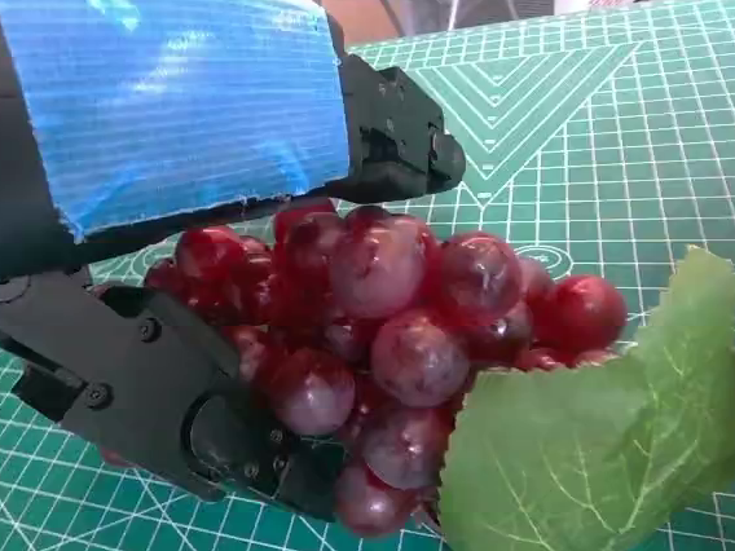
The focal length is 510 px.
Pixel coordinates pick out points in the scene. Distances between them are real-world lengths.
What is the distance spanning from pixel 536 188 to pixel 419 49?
14.7cm

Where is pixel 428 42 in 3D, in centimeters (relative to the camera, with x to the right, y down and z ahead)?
(3.7, -14.0, 30.7)

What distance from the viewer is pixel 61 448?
17.0 centimetres

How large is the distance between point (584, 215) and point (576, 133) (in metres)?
0.050

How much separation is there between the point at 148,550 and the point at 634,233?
0.180 m

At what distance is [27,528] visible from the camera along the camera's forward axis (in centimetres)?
15.2

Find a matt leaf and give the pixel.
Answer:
(601, 464)

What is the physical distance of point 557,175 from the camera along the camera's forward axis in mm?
200

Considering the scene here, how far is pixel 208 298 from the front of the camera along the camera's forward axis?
4.69 inches

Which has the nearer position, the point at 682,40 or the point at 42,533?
the point at 42,533

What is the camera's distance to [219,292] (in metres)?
0.119

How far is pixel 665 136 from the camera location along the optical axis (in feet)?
0.663

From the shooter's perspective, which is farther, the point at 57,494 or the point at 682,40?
the point at 682,40

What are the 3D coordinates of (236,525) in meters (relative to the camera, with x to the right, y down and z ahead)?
(-0.036, 0.069, 0.137)

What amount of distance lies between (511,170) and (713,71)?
102 mm

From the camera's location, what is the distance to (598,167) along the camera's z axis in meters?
0.198

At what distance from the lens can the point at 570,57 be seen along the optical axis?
257 millimetres
